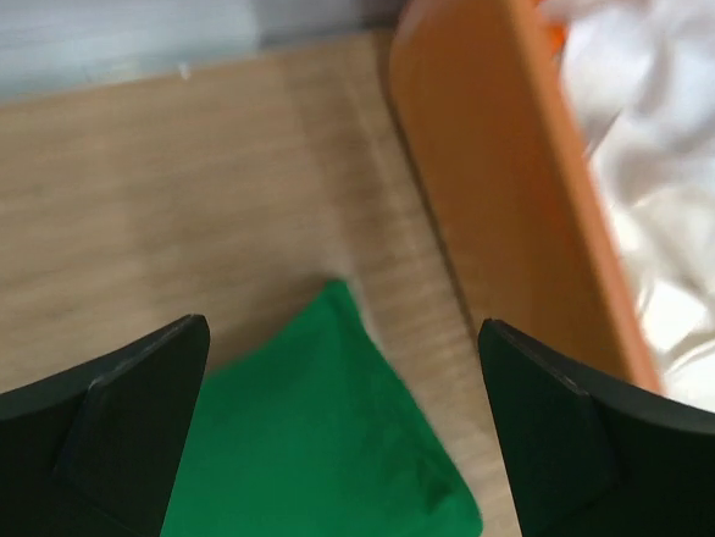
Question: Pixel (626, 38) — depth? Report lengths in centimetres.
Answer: 18.4 cm.

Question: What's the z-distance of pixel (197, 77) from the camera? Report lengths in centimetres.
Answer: 28.2 cm.

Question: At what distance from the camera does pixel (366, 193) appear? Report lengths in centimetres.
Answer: 30.6 cm.

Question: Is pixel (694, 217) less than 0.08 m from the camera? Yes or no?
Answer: No.

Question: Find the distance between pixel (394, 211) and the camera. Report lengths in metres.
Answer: 0.310 m.

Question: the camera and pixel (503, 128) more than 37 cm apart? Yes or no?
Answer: No.

